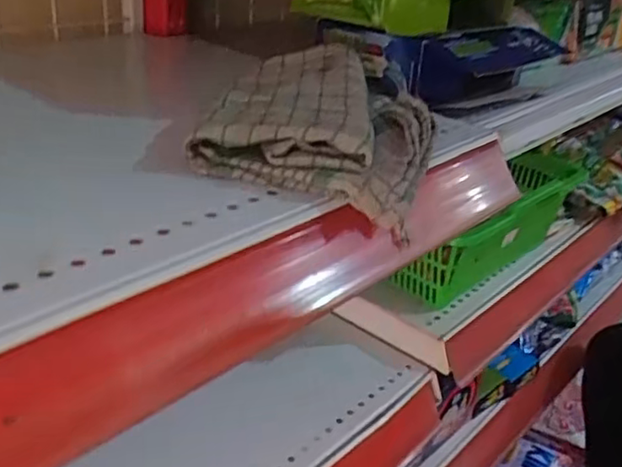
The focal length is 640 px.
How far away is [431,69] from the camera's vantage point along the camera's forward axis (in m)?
0.438

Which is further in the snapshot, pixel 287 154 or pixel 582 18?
pixel 582 18

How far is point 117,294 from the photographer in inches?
8.89

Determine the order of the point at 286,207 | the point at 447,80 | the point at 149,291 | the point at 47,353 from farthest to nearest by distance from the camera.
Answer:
the point at 447,80 > the point at 286,207 > the point at 149,291 > the point at 47,353

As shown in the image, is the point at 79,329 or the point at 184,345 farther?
the point at 184,345

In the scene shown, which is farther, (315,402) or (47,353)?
(315,402)

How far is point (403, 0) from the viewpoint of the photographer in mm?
437

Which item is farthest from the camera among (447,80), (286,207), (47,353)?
(447,80)

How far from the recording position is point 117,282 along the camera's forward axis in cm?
23.0

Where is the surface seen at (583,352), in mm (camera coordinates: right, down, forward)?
(354, 155, 832)

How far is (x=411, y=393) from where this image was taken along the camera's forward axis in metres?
0.494

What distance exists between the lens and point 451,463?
650 millimetres

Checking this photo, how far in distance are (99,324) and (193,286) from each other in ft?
0.130

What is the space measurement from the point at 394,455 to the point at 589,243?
0.361 meters

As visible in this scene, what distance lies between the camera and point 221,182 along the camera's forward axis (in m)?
0.309

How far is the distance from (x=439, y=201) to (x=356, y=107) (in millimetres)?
67

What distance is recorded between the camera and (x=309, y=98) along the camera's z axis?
0.351 metres

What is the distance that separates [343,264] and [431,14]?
235mm

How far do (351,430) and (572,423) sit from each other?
835 mm

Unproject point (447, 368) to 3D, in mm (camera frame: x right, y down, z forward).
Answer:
(110, 108, 513)

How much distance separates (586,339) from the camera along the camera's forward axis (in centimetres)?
86.1

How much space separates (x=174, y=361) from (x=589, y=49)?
1.893 ft

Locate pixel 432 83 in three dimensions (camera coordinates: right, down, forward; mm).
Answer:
(85, -104, 445)
